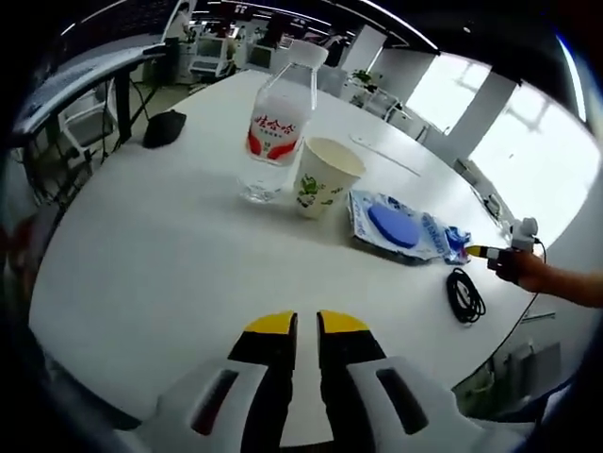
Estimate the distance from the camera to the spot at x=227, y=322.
around 0.135 m

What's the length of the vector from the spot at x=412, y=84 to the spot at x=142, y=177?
around 5.071 m

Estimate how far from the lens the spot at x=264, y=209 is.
around 0.224 m

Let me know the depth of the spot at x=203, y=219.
around 0.183 m

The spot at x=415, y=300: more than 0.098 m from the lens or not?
yes

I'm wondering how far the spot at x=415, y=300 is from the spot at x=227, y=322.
around 0.227 m

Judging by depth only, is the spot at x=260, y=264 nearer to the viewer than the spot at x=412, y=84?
yes

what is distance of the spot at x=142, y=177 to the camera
around 0.177 m

